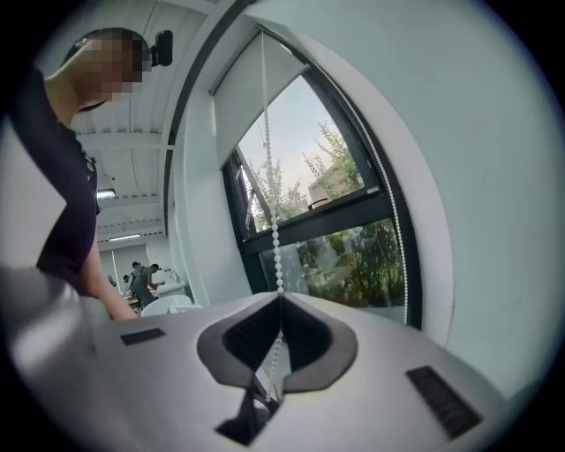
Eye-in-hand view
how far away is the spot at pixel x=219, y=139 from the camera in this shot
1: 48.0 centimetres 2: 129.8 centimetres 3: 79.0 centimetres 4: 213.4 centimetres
3
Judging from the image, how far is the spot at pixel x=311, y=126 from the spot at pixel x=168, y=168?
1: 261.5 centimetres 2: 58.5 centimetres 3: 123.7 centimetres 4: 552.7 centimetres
1
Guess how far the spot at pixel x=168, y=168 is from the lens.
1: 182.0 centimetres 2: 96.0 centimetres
1
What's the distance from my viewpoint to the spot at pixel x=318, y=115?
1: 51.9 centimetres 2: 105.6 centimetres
1
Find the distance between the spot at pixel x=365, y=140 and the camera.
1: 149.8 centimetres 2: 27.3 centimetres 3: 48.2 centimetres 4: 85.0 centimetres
2
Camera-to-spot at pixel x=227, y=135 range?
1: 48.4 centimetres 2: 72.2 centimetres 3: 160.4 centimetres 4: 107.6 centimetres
2
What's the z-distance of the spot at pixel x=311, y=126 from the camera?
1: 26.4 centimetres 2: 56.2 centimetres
2
